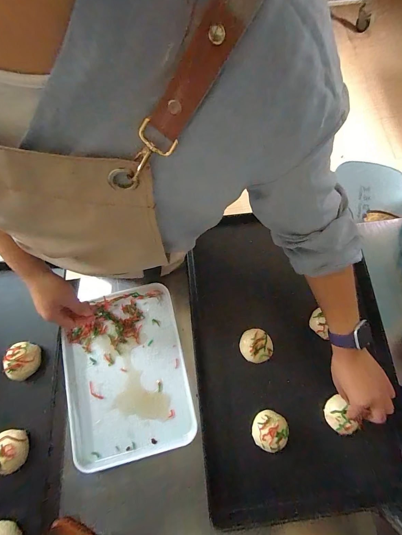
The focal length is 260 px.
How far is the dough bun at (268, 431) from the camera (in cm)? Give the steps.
Endpoints: (270, 409), (270, 453)
Physical size ≈ 8.3 cm
Size in the image = 453 − 409 = 44 px
Distance = focal length × physical size ÷ size in the image = 260 × 8.3 ÷ 44 = 49.0 cm
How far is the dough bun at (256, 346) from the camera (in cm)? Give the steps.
Endpoints: (256, 328), (256, 364)
Physical size ≈ 7.2 cm
Size in the image = 364 − 328 = 36 px
Distance = focal length × physical size ÷ size in the image = 260 × 7.2 ÷ 36 = 52.0 cm
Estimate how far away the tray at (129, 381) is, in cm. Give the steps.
Endpoints: (105, 296), (140, 460)
Physical size ≈ 34.5 cm
Size in the image = √((140 − 105)² + (460 − 296)²) = 168 px
Distance = focal length × physical size ÷ size in the image = 260 × 34.5 ÷ 168 = 53.4 cm
